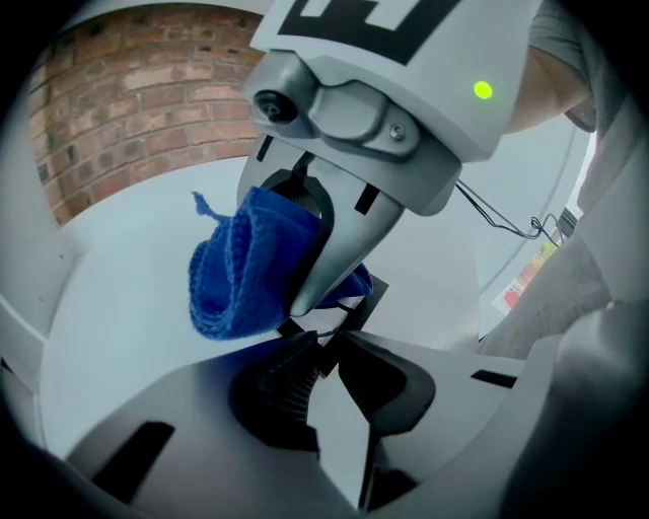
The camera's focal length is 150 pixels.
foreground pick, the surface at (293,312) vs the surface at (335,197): The surface at (335,197).
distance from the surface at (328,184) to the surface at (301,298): 7.9 cm.
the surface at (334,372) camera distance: 9.7 cm.
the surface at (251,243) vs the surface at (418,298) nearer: The surface at (251,243).
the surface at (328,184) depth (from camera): 8.7 cm.
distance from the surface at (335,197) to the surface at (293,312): 8.9 cm.
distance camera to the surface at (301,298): 10.9 cm.
